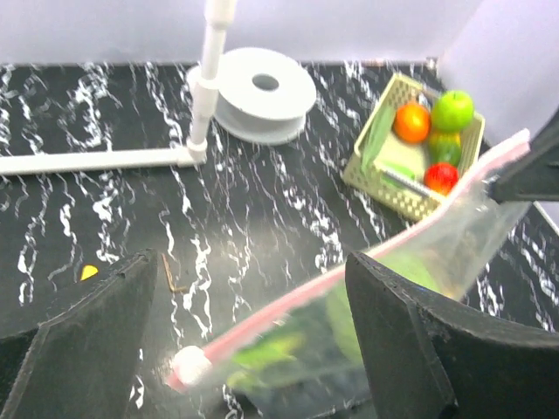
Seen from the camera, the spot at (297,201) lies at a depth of 662 millimetres.
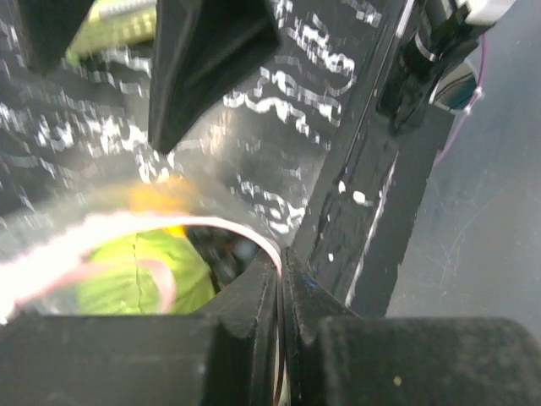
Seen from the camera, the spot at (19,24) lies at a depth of 178 millimetres.
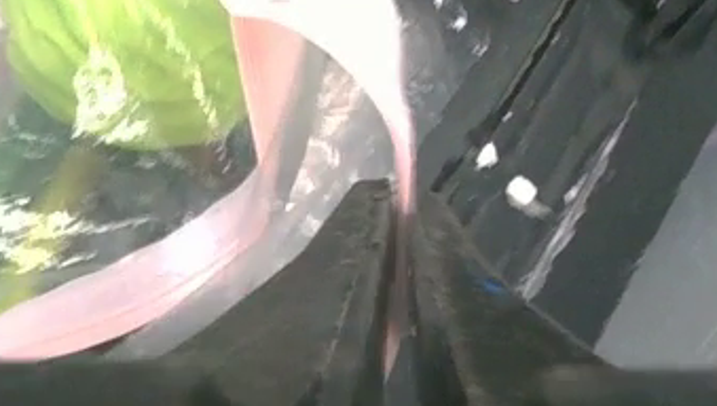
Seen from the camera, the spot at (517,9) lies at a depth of 496 millimetres.
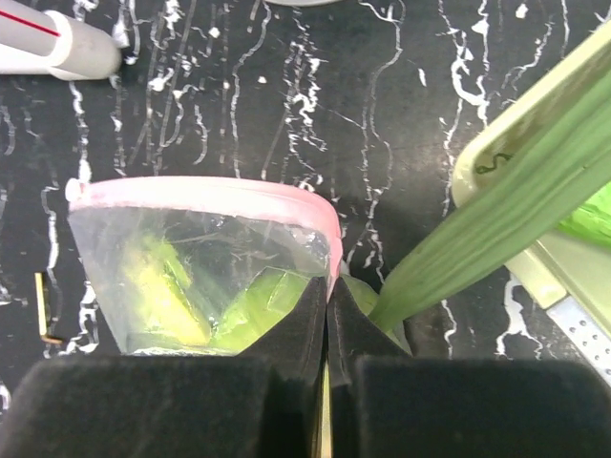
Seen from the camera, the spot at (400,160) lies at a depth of 244 millimetres.
